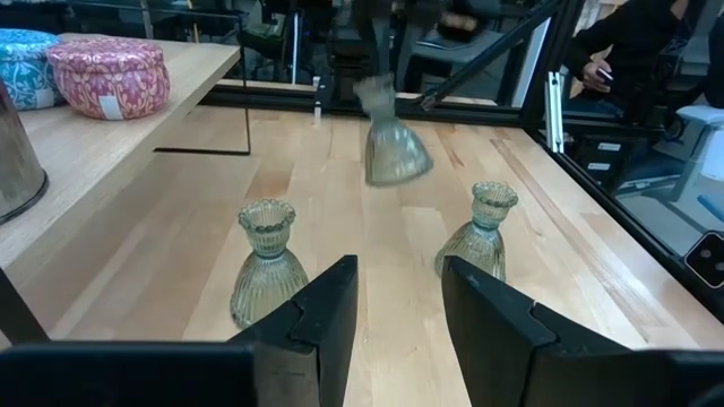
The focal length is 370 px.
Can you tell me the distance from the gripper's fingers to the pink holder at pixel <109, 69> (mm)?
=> It's 222 millimetres.
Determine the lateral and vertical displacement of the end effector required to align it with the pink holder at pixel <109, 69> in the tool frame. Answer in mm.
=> The in-plane displacement from the gripper axis to the pink holder at pixel <109, 69> amounts to 165 millimetres left and 59 millimetres up.
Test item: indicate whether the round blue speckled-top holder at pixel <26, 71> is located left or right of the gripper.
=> Left, as far as I can tell.
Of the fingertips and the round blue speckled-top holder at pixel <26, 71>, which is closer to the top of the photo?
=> The round blue speckled-top holder at pixel <26, 71> is nearer the top of the photo than the fingertips.
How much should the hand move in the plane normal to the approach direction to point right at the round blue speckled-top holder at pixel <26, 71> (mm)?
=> It's 219 millimetres left and 57 millimetres up in the gripper's frame.
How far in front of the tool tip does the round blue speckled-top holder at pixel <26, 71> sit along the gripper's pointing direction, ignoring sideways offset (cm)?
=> It's 14.1 centimetres.
